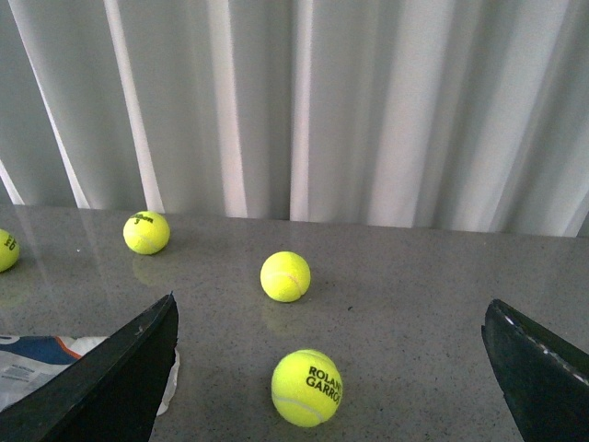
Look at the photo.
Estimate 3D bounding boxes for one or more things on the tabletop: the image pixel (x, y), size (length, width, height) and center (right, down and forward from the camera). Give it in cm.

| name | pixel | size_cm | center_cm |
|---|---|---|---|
| yellow tennis ball | [307, 387] | [6.3, 5.3, 6.4] | [1.1, 16.8, 34.4] |

